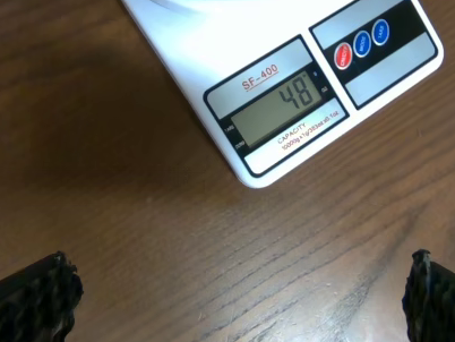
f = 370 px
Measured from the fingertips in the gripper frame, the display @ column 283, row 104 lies 2.2 cm right, 0.5 cm up and 12.6 cm forward.
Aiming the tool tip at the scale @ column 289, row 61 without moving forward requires 2.5 cm right and 2.6 cm up.
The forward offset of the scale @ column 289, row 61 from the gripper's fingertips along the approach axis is 13.8 cm.
